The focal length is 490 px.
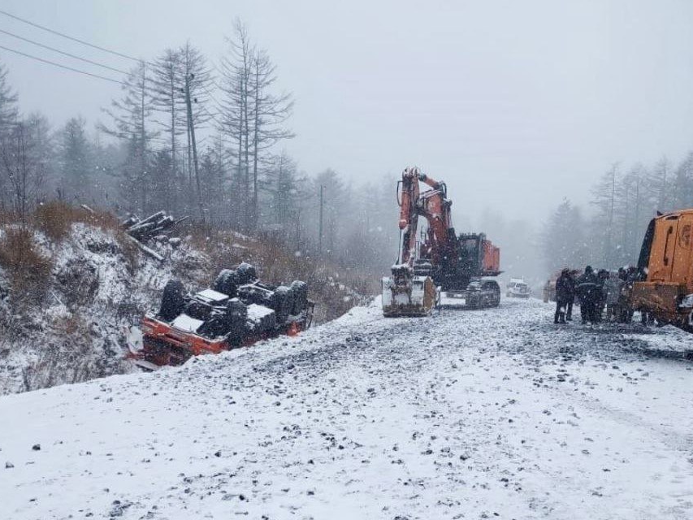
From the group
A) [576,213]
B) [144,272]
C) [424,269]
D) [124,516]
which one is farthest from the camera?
[576,213]

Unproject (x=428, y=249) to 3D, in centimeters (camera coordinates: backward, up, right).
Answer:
(-2100, 47, 354)

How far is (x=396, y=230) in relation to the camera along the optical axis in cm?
7803

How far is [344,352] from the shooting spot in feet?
32.9

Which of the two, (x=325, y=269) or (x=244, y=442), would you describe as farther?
(x=325, y=269)

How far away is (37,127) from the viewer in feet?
185

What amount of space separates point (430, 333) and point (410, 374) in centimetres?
465

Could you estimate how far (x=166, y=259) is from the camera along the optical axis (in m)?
16.9

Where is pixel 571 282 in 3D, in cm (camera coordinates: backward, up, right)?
(-1569, -72, 726)

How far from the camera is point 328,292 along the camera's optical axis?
21.3m

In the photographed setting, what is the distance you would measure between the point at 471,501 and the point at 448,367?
4719 millimetres

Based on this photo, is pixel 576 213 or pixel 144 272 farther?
pixel 576 213

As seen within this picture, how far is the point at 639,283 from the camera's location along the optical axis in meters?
10.6

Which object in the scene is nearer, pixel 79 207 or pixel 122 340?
pixel 122 340

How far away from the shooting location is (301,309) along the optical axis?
14541 mm

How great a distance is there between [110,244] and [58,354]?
15.8 ft

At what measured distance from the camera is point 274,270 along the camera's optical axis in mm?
20274

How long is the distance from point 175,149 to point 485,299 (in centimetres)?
2848

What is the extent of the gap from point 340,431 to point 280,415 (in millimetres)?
986

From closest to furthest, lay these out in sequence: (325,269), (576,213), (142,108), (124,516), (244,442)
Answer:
(124,516) < (244,442) < (325,269) < (142,108) < (576,213)

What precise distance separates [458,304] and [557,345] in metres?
14.0

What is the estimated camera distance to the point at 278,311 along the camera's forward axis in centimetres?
1331

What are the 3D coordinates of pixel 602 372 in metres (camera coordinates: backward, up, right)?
(-7.63, -1.77, 4.02)
